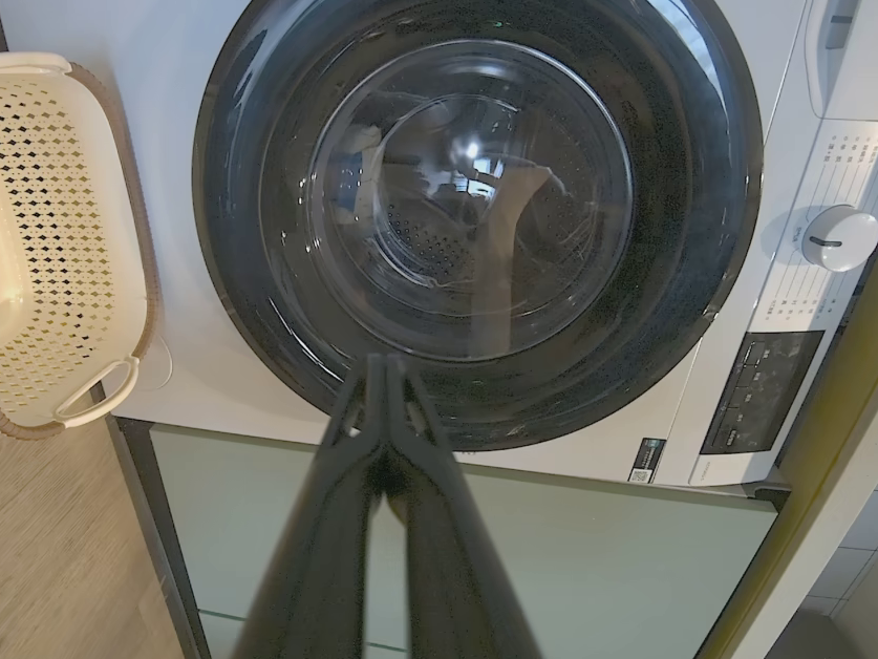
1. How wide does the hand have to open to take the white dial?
55 millimetres
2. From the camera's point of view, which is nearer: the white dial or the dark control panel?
the white dial
